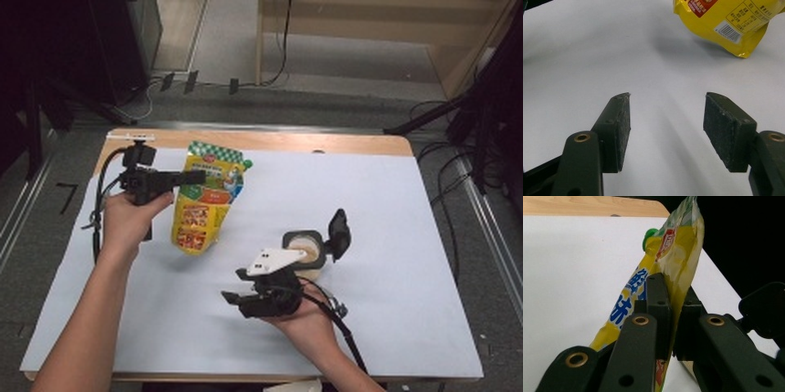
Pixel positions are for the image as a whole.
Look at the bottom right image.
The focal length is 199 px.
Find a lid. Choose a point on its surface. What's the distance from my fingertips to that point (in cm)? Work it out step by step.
Where the fingertips would meet: pixel (663, 290), depth ≈ 11.2 cm
Lid: pixel (773, 310), depth ≈ 28.5 cm
Ahead = object depth − fingertip depth = 28.5 − 11.2 = 17.3 cm
Right of the fingertips ≈ 17.5 cm
Down from the fingertips ≈ 3.2 cm
Distance = √(ahead² + right² + down²) = √(17.3² + 17.5² + 3.2²) = 24.8 cm
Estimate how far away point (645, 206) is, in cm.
56.3
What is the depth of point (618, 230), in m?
0.391
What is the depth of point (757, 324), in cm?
29.9
